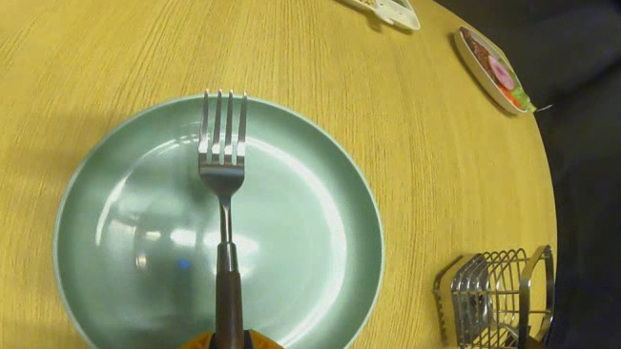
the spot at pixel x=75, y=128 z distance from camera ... 16.3 centimeters.
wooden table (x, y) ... x=75, y=51
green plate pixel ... x=113, y=241
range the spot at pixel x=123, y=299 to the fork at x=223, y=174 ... 9.8 centimeters.
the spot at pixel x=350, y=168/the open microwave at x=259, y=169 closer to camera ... Not in this picture.
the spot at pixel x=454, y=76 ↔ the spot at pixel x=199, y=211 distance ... 42.5 centimeters.
